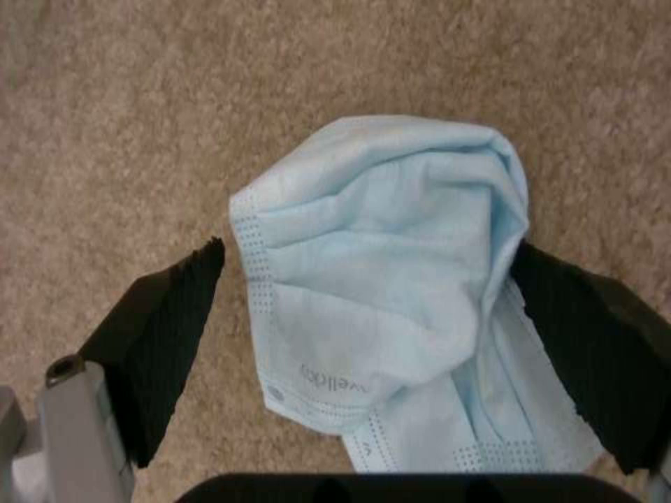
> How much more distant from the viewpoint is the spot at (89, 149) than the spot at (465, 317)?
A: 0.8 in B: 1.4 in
B
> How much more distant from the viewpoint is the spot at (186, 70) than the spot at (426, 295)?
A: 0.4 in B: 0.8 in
B
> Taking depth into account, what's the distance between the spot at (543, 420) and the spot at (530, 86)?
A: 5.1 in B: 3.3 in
B
